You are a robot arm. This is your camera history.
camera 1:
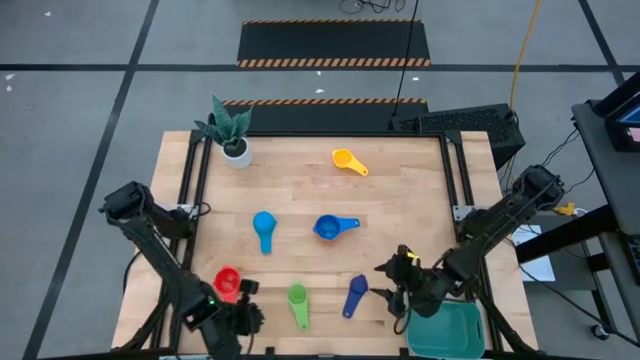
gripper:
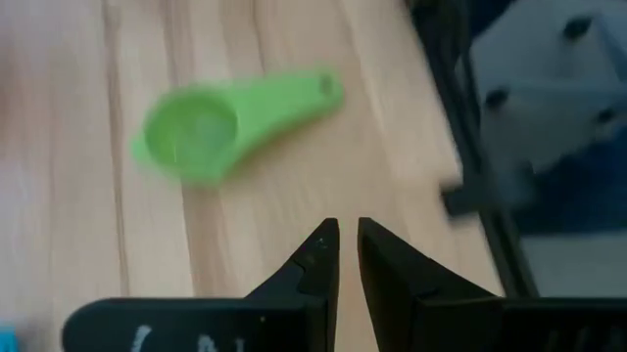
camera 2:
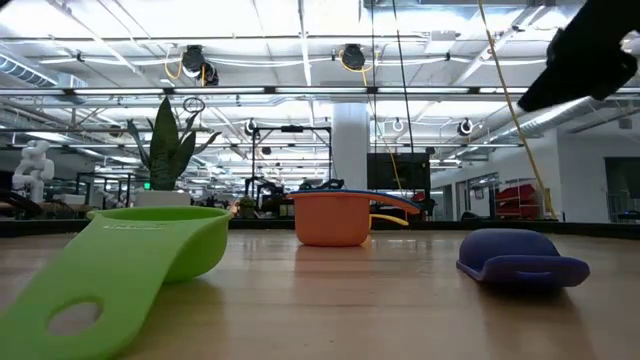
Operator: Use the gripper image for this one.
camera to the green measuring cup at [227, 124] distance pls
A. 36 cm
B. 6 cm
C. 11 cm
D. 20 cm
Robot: D. 20 cm
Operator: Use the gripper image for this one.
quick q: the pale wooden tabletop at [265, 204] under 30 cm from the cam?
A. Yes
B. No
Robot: A. Yes
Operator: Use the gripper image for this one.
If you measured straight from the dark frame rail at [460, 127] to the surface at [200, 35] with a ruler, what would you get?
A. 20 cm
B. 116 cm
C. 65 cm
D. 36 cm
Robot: A. 20 cm
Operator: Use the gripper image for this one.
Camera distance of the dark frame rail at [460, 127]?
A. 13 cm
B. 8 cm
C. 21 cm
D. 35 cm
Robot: C. 21 cm
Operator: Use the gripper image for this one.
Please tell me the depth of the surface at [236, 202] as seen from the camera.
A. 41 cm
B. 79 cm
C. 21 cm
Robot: C. 21 cm
